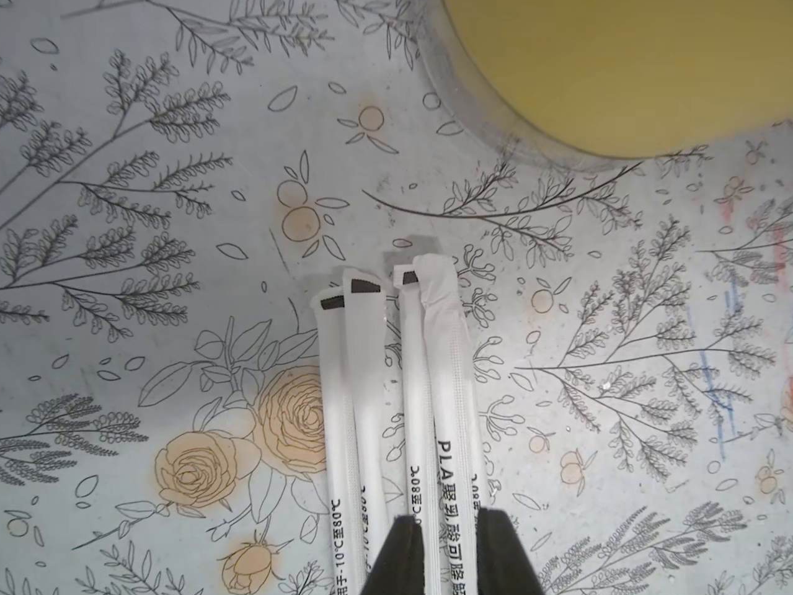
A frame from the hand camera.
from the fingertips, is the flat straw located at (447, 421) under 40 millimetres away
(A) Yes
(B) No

(B) No

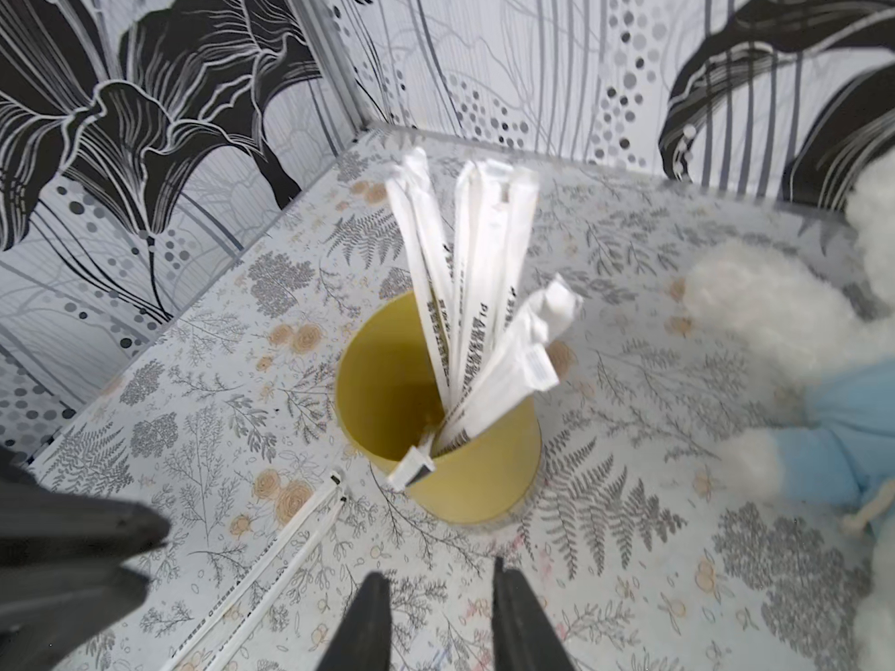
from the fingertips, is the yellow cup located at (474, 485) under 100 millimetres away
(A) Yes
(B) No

(B) No

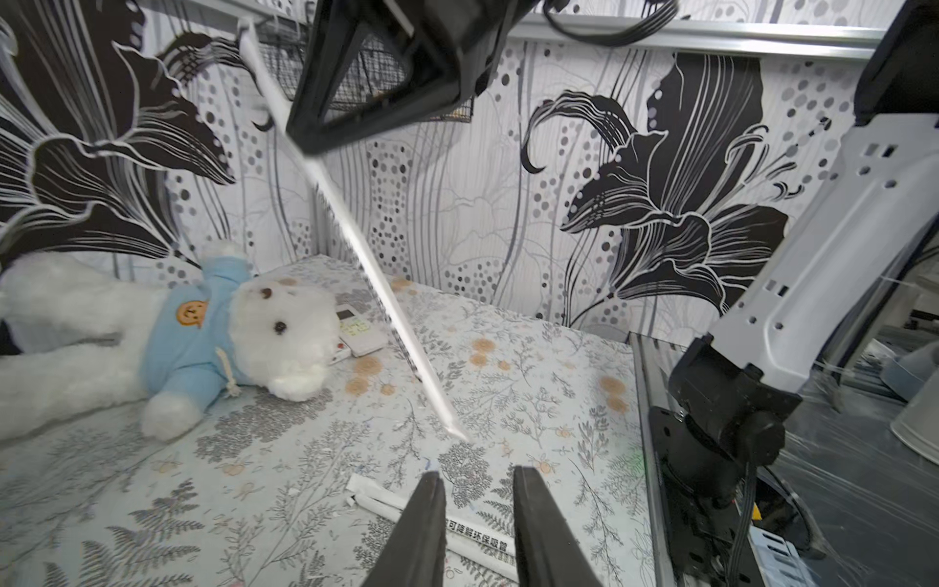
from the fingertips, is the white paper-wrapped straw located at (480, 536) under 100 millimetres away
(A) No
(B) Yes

(A) No

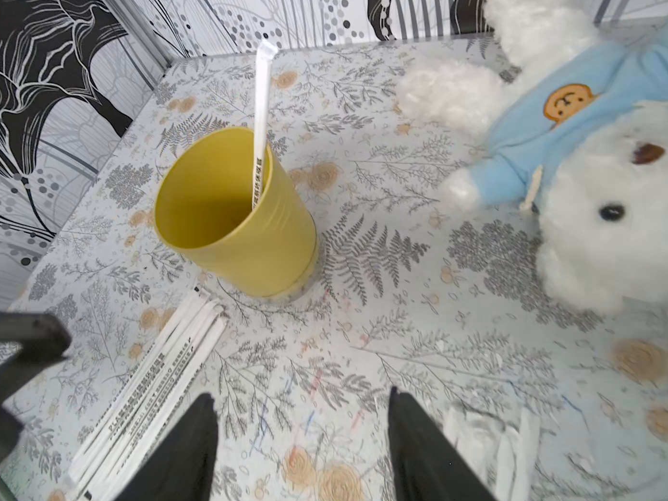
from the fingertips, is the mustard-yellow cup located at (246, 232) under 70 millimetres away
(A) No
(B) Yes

(A) No

